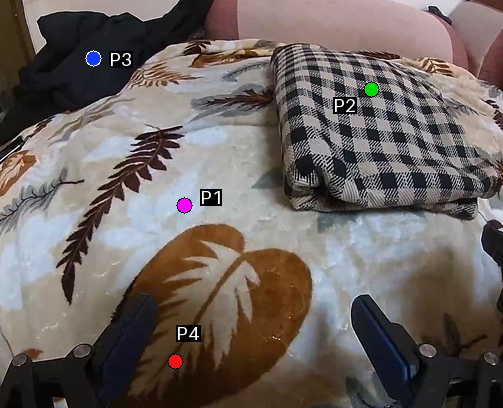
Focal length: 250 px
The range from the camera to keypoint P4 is 5 inches.
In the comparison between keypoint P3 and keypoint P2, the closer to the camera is keypoint P2.
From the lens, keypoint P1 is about 8 inches away.
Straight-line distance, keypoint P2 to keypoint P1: 9 inches.
